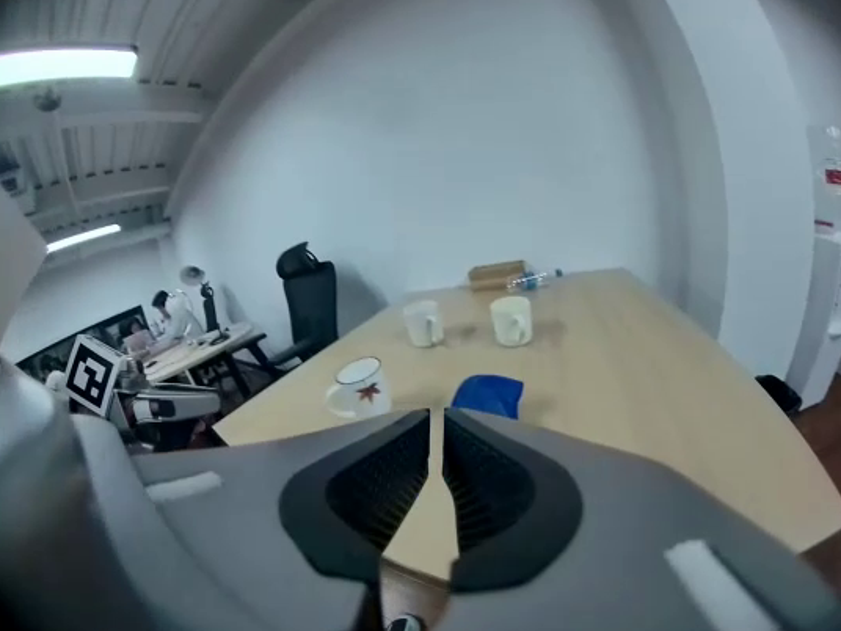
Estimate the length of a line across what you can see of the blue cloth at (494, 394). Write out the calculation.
Actual span ≈ 8.4 cm
Endpoints: (458, 388), (520, 399)
Span in pixels = √((520 - 458)² + (399 - 388)²) = 63 px
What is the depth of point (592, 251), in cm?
86.0
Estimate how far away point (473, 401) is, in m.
0.285
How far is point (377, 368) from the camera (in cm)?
35.9
